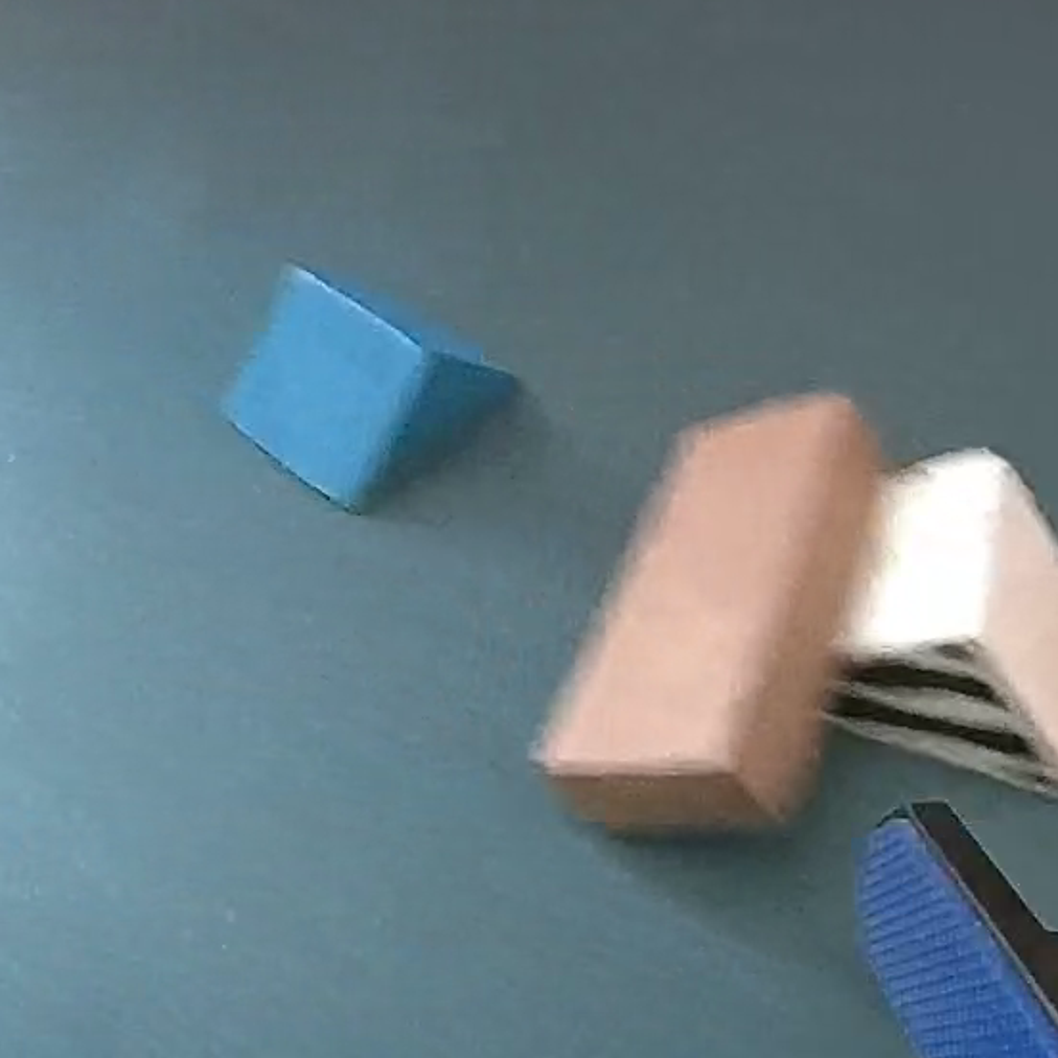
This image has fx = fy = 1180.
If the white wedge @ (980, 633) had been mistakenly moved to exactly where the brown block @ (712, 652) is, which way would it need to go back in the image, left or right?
Right
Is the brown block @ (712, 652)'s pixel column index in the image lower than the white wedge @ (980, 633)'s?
Yes
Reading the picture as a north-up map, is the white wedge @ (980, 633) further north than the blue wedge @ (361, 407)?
No
